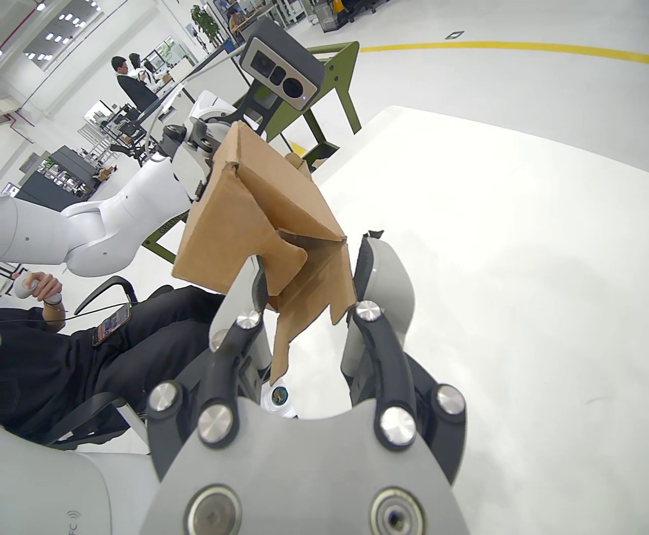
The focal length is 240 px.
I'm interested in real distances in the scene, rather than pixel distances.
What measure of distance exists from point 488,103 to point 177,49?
19.530 ft

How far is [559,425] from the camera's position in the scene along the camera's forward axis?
220mm

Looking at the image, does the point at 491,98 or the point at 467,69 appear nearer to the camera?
the point at 491,98

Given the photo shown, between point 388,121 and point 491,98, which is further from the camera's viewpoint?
point 491,98

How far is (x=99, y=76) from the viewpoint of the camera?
4514mm

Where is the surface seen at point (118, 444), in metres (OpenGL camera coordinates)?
(-1.138, -1.099, -1.388)

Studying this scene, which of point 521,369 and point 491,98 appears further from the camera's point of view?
point 491,98

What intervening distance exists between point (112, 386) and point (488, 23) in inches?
133.34

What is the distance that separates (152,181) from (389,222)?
384 mm

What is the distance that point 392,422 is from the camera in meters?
0.06

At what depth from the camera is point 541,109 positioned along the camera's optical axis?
117.3 centimetres

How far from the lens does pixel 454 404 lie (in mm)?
64

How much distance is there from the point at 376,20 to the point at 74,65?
18.390 ft

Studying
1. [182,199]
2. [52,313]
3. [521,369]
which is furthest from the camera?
[52,313]

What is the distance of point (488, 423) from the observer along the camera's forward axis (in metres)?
0.25

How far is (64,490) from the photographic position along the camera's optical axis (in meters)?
0.19

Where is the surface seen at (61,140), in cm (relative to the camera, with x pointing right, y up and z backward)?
(-500.2, 244.6, -463.2)

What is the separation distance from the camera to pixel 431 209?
0.42m

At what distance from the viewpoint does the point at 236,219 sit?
0.13 m

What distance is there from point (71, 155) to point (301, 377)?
519.8cm

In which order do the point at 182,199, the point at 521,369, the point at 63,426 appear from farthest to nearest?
the point at 63,426 > the point at 182,199 > the point at 521,369

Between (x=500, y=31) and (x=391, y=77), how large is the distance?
2.970 ft

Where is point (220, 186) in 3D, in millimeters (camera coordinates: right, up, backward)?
(-45, 37, -121)
